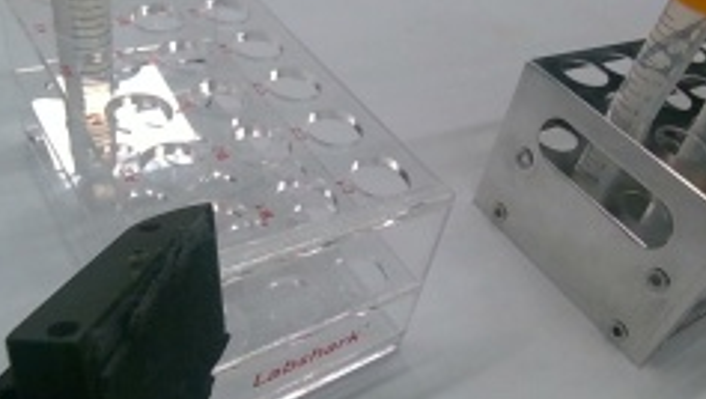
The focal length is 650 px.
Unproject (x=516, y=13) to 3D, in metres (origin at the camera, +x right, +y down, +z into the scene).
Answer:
(0.116, -0.131, 0.455)

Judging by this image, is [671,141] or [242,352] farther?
[671,141]

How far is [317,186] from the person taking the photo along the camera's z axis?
17.5 centimetres

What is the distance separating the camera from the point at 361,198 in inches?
6.76

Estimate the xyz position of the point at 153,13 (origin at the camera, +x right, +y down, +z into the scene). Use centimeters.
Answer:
(-6.7, -6.3, 22.8)

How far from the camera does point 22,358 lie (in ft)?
0.213

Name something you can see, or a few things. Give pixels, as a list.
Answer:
- clear plastic rack [269, 174]

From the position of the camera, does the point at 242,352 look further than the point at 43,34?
No

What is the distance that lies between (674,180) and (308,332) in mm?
127

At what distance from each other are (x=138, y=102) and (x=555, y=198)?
6.04 inches

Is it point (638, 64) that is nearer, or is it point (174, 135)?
point (174, 135)

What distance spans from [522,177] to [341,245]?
0.123 meters

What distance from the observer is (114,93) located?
0.188 meters

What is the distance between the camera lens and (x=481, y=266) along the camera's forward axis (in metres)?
0.260

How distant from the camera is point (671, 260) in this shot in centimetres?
21.0

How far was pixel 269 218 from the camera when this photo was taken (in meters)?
0.161

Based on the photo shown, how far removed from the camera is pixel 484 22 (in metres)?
0.434
